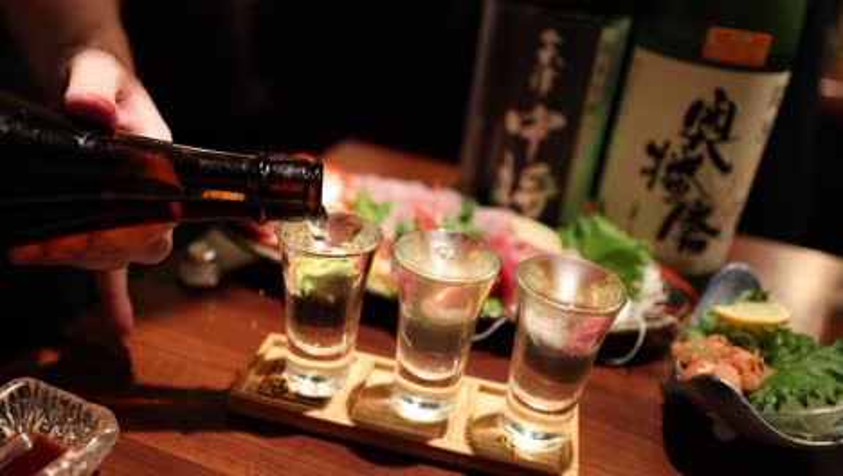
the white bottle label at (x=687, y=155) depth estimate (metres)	0.59
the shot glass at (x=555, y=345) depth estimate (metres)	0.40
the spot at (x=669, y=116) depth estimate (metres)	0.59
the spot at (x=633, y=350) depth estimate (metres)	0.51
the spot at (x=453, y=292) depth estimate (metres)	0.40
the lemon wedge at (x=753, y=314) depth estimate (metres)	0.48
